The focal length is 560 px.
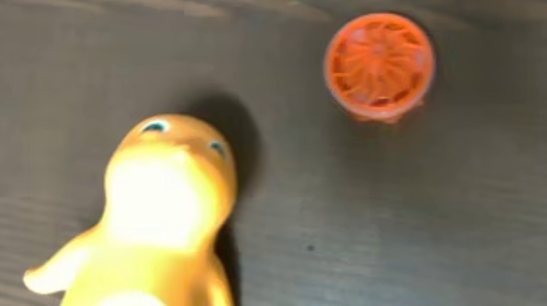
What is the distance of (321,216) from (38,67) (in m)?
0.193

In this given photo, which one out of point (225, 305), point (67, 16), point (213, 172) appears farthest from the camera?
point (67, 16)

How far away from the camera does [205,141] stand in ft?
0.810

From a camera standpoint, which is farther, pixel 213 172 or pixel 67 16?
pixel 67 16

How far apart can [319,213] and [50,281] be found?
131mm

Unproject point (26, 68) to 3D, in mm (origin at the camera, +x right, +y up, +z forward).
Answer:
(-148, 50, 340)

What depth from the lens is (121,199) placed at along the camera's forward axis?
9.52 inches

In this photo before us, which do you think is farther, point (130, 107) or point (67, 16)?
point (67, 16)

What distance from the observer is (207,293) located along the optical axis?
0.254 meters

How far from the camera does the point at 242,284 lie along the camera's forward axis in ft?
0.929

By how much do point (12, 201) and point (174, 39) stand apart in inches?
5.21

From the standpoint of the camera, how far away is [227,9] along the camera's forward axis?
0.317 m

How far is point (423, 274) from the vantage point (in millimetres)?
264

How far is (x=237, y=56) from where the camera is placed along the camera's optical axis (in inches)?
12.17

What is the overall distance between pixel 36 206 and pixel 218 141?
5.20 inches

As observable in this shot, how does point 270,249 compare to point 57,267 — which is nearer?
point 57,267

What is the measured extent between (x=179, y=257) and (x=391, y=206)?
4.17 inches

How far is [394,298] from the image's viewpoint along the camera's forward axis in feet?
0.869

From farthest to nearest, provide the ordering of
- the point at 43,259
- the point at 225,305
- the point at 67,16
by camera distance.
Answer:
the point at 67,16, the point at 43,259, the point at 225,305

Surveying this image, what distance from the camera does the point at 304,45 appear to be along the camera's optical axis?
30.1 cm

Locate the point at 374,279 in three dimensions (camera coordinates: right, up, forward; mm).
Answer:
(50, -63, 269)

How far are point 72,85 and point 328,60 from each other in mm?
155

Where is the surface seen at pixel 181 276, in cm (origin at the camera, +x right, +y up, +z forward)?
(-4.0, -5.4, 24.3)
